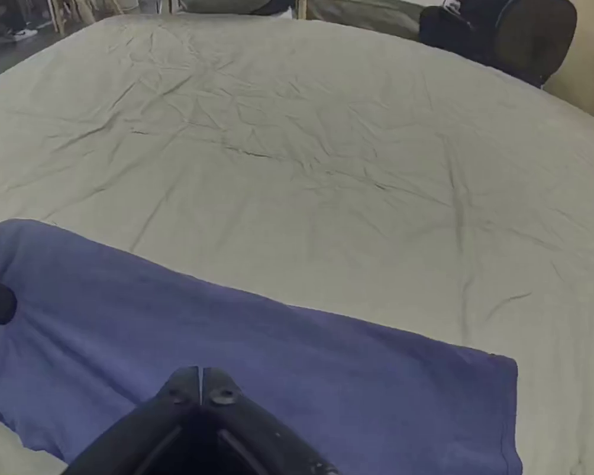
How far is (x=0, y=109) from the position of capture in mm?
434

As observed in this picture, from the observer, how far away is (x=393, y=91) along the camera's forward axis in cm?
57.5

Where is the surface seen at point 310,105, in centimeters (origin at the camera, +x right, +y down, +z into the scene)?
(2.8, -20.2, 49.9)

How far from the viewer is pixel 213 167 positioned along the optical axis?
0.376m

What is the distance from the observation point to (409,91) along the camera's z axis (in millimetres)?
590

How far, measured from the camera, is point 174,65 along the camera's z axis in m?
0.566

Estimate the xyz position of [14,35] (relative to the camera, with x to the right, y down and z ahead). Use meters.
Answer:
(-2.797, -2.176, 2.180)

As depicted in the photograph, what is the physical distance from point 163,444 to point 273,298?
0.212m

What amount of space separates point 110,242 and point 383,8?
185.1 cm

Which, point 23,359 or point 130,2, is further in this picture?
point 130,2

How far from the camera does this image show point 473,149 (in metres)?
0.484

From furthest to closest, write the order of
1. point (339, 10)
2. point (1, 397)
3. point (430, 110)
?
point (339, 10) → point (430, 110) → point (1, 397)

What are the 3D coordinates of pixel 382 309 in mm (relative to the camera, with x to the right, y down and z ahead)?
(76, 61, 287)

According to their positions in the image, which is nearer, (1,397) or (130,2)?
(1,397)

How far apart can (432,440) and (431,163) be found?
341mm

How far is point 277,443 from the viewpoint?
0.072 m

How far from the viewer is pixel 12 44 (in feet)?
7.129

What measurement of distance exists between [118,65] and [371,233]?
60.2 cm

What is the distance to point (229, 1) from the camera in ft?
2.940

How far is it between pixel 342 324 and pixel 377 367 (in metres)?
0.044

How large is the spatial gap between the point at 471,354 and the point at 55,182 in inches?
18.97

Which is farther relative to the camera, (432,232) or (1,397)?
(432,232)

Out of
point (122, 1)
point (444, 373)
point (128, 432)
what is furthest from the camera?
point (122, 1)
